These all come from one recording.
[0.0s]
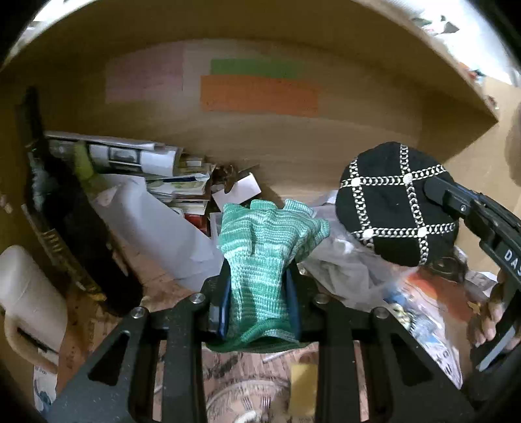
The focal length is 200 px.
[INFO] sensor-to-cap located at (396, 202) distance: 13.7 cm.
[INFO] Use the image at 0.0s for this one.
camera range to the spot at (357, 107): 32.4 cm.
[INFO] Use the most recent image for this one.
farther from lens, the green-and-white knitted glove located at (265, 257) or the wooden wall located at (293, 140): The wooden wall.
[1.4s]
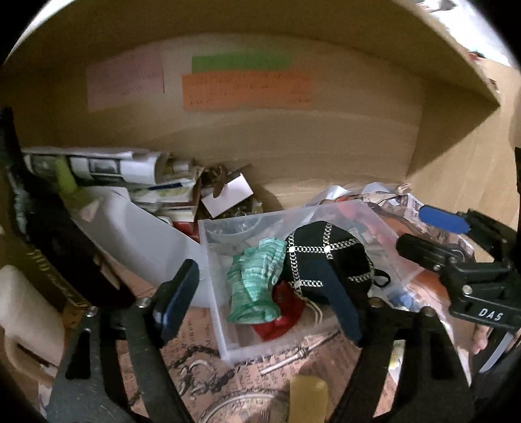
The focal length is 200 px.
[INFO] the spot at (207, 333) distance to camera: 19.9 cm.
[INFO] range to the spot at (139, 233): 20.6 cm.
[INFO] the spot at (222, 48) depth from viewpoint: 22.0 cm.
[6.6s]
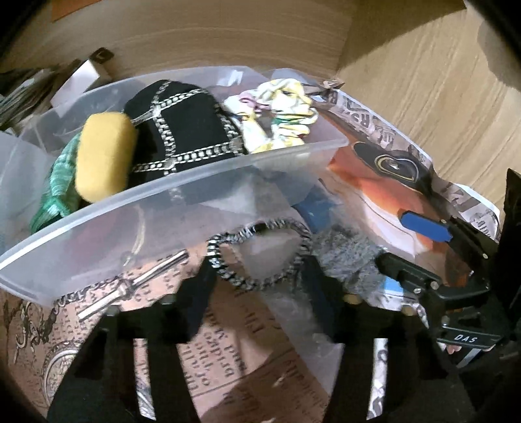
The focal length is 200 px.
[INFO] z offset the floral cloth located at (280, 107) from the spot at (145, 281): 2.4 cm.
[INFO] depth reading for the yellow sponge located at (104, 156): 8.8 cm.
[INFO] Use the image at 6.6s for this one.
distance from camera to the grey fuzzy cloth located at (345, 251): 13.7 cm.
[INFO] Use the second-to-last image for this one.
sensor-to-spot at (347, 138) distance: 35.2 cm.
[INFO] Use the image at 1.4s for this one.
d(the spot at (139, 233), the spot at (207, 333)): 14.3 cm.
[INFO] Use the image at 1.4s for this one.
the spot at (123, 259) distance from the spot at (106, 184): 9.0 cm.
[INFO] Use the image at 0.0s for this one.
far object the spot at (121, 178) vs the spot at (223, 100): The spot at (223, 100).
